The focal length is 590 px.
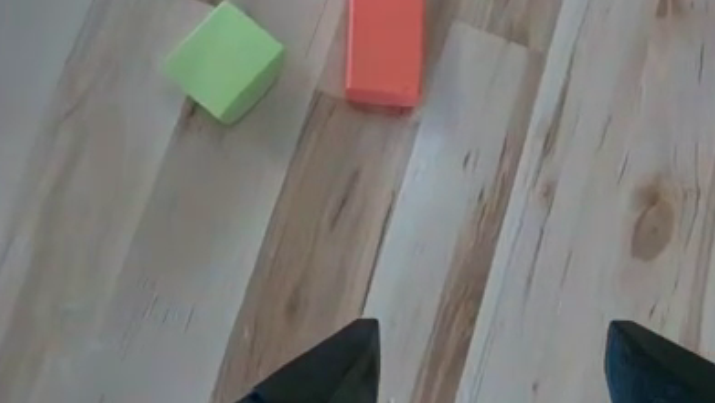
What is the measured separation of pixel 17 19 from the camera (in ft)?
0.805

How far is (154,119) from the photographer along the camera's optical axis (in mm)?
241

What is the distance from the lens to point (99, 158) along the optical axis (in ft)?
0.777

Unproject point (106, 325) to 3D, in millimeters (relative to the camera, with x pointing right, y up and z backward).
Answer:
(-89, -45, -225)

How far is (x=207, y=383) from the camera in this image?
22.3cm

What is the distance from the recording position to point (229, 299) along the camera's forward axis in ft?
0.751

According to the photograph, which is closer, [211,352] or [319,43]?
[211,352]

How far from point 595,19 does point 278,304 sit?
18.6 cm

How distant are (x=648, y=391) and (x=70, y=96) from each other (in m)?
0.227

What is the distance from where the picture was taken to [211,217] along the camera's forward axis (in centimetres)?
23.5

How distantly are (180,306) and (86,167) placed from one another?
62mm

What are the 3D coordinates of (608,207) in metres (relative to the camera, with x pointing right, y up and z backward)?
(0.108, -0.002, -0.244)

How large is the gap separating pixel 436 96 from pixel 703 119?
0.126 m

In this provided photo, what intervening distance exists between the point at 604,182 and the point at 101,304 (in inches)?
8.05

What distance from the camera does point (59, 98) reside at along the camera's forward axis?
0.240m

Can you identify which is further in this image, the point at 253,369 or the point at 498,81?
the point at 498,81

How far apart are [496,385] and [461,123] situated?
0.356 feet

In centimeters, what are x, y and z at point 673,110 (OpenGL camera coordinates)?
(14.4, 4.2, -25.5)

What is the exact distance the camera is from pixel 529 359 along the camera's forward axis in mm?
230

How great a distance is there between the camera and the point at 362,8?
0.240m

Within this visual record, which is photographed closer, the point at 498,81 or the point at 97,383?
the point at 97,383
